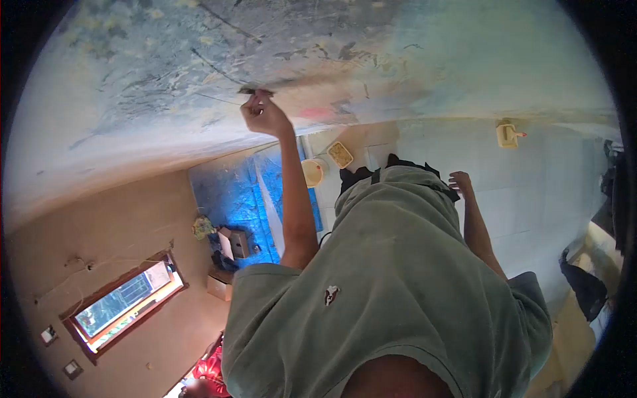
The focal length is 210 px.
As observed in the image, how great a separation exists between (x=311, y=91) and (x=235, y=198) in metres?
1.549

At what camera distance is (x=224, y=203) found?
1860mm

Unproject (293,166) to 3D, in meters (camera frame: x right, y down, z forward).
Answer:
(-0.045, -0.076, 0.414)

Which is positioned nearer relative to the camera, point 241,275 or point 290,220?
point 241,275

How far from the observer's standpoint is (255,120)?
0.384m

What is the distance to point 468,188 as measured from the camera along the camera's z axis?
47.4cm

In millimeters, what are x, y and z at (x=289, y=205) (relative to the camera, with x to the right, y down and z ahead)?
(-53, 4, 407)

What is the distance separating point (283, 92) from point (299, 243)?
345 mm

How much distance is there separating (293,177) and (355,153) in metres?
1.032

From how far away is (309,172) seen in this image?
52.67 inches

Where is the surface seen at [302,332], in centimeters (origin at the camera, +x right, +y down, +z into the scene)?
(-1.4, 13.2, 17.9)

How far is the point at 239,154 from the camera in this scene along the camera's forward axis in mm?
1630

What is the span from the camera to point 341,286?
8.72 inches

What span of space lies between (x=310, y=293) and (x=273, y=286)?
0.062m

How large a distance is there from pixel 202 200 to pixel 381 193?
2092mm

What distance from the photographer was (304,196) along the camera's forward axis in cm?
42.1

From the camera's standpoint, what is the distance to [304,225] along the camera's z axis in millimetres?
409

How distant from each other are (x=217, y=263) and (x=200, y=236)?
1.653 feet

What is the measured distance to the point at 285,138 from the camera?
0.407 metres
